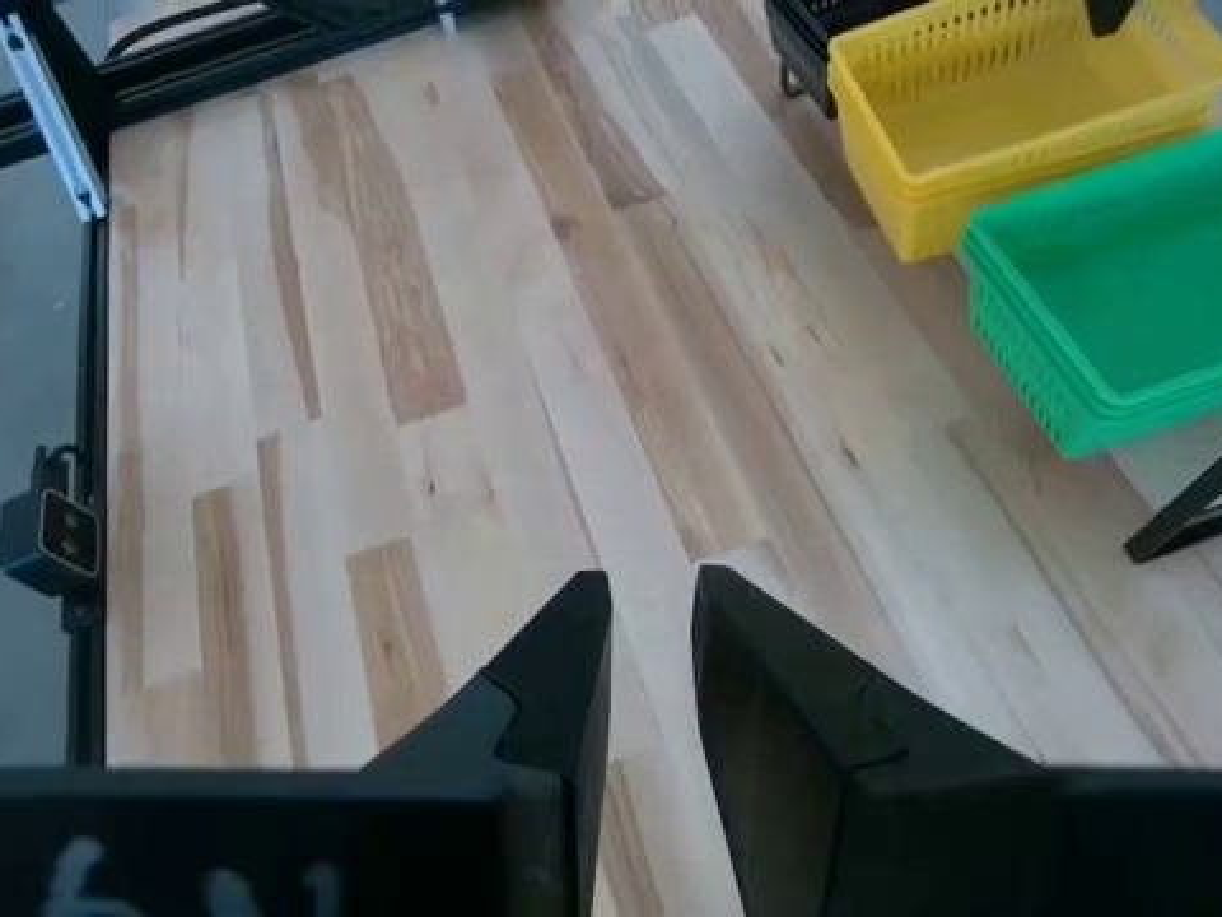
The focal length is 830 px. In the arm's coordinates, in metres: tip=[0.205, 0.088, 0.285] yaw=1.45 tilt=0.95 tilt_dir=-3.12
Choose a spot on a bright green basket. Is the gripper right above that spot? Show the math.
Bright green basket: pixel (1177, 271)
Where the gripper would land: (730, 874)
Offset right in the image ~ 0.247 m
Offset up in the image ~ 0.259 m
Image right, in the arm's axes = (cos(yaw), sin(yaw)) = (cos(1.45), sin(1.45)) = (0.121, 0.993)
Image up, in the arm's axes = (-sin(yaw), cos(yaw)) = (-0.993, 0.121)
Move = offset right * image right + offset up * image up = 0.247 * (0.121, 0.993) + 0.259 * (-0.993, 0.121) = (-0.227, 0.277) m
Goal = tip + move = (0.205, 0.088) + (-0.227, 0.277) = (-0.022, 0.365) m
Distance to move = sqrt((-0.227)**2 + 0.277**2) = 0.358 m
Lined up (within 0.02 m)? 0.358 >= 0.02, so no
